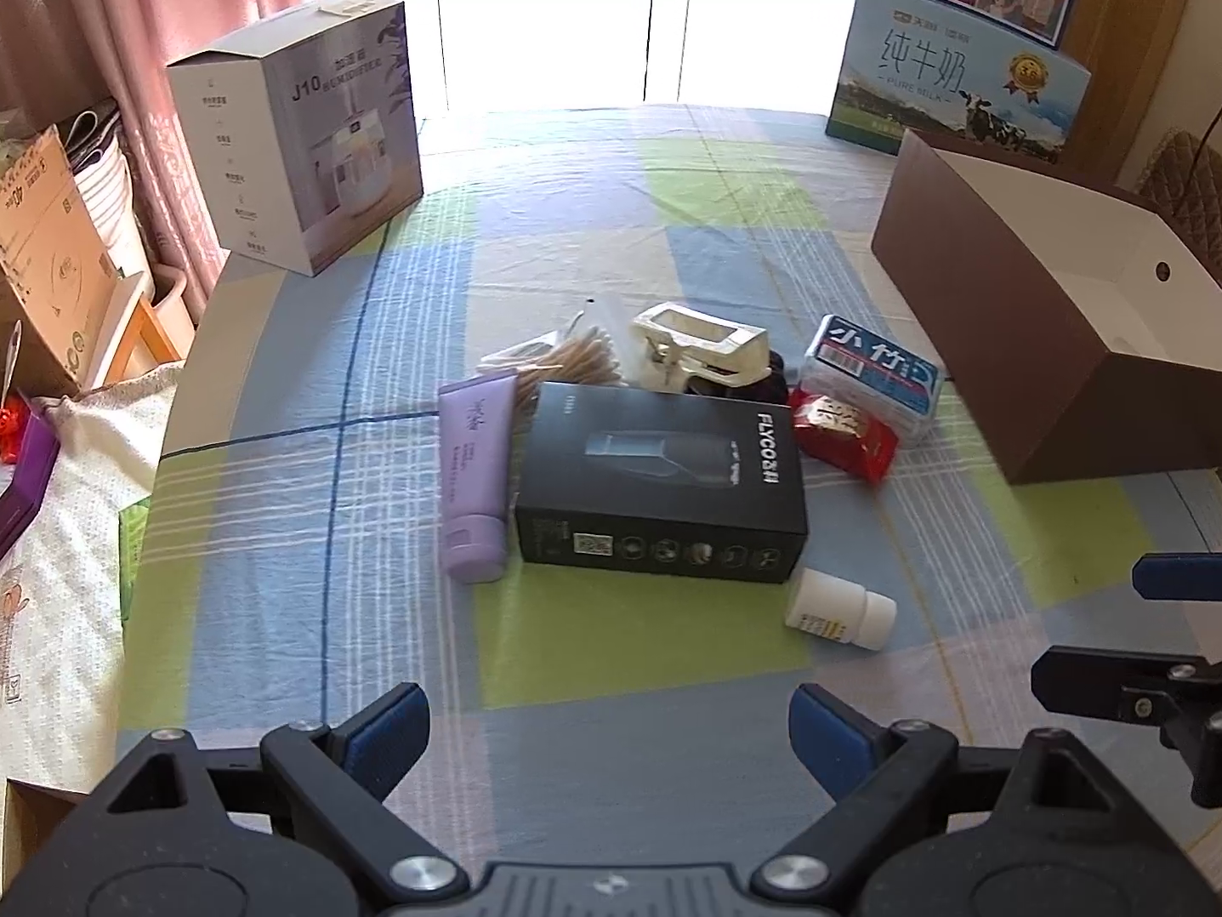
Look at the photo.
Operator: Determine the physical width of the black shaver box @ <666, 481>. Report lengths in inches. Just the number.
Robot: 3.4
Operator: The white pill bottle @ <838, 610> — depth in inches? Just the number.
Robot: 10.4
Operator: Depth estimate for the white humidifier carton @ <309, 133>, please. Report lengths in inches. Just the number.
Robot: 12.7
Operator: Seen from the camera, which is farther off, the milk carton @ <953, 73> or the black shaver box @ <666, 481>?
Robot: milk carton
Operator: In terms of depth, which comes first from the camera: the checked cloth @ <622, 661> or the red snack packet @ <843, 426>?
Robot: checked cloth
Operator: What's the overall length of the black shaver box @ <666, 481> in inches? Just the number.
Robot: 5.0
